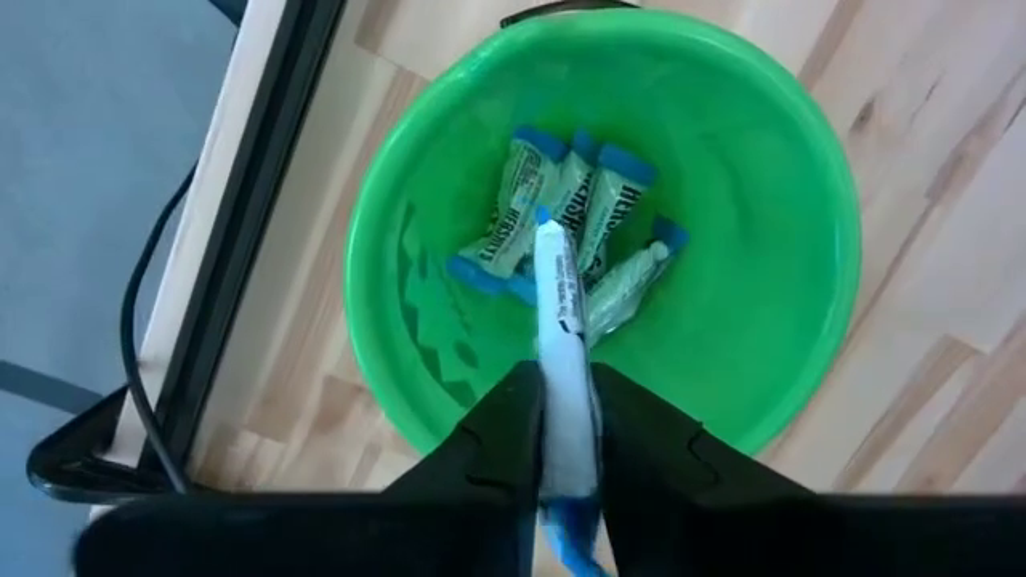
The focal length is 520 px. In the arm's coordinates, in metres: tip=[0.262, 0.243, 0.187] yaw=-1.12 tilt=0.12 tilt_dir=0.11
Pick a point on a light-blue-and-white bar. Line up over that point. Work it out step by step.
Light-blue-and-white bar: at (558, 335)
Where the gripper would land: (565, 383)
Offset right in the picture ≈ -0.002 m
Offset up in the picture ≈ 0.012 m
Picture right, in the arm's axes = (cos(yaw), sin(yaw)) = (cos(-1.12), sin(-1.12)) = (0.436, -0.900)
Picture up, in the arm's axes = (-sin(yaw), cos(yaw)) = (0.900, 0.436)
Move = offset right × picture right + offset up × picture up = -0.002 × (0.436, -0.900) + 0.012 × (0.900, 0.436) = (0.010, 0.007) m
Goal = tip + move = (0.262, 0.243) + (0.010, 0.007) = (0.272, 0.250) m
Length of the move = √(0.010² + 0.007²) = 0.012 m
Already lined up (within 0.02 m)? 0.012 < 0.02, so yes
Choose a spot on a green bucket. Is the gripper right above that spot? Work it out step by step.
Green bucket: at (618, 241)
Where the gripper would land: (565, 383)
Offset right in the picture ≈ 0.050 m
Offset up in the picture ≈ 0.006 m
Picture right, in the arm's axes = (cos(yaw), sin(yaw)) = (cos(-1.12), sin(-1.12)) = (0.436, -0.900)
Picture up, in the arm's axes = (-sin(yaw), cos(yaw)) = (0.900, 0.436)
Move = offset right × picture right + offset up × picture up = 0.050 × (0.436, -0.900) + 0.006 × (0.900, 0.436) = (0.027, -0.042) m
Goal = tip + move = (0.262, 0.243) + (0.027, -0.042) = (0.289, 0.201) m
Length of the move = √(0.027² + (-0.042)²) = 0.050 m
Lined up (within 0.02 m)? 0.050 ≥ 0.02, so no
